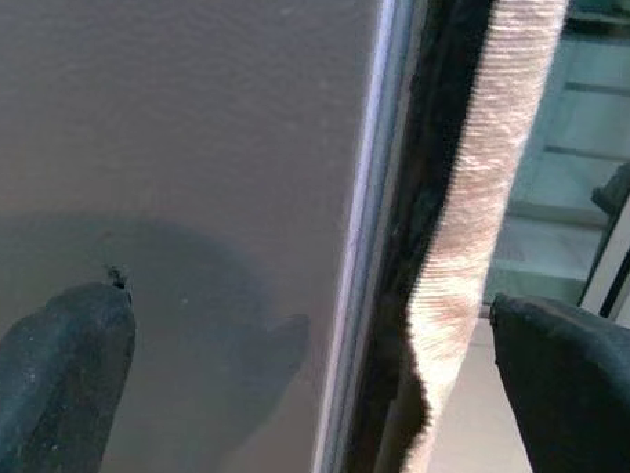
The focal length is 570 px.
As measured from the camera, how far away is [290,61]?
123mm

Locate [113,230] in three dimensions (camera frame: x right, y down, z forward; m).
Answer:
(-0.053, -0.001, 0.145)

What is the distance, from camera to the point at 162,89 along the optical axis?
12.7 cm

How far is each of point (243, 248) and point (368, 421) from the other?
0.072 m

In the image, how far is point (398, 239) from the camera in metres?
0.147

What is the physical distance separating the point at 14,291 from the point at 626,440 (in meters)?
0.153

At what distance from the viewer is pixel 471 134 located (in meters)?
0.129

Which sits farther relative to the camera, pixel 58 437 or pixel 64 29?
pixel 64 29

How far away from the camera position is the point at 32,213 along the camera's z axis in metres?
0.144

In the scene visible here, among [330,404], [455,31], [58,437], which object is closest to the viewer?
[58,437]

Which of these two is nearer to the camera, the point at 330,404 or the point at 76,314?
the point at 76,314

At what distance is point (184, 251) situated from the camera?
0.480 feet

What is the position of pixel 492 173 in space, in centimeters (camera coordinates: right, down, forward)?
(4.2, -1.5, 13.6)

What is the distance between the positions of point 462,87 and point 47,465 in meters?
0.107

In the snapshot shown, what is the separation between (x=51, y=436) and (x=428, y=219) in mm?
101

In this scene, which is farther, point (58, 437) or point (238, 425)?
point (238, 425)

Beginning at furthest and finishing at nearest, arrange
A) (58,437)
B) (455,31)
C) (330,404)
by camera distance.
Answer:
(330,404) → (455,31) → (58,437)

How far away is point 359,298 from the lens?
0.506ft

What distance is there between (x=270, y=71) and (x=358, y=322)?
0.073m

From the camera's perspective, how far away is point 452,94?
127 millimetres

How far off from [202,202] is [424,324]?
0.221 ft

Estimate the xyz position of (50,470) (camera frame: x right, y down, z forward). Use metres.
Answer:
(-0.031, 0.027, 0.062)

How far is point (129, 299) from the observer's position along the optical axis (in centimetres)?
9.5
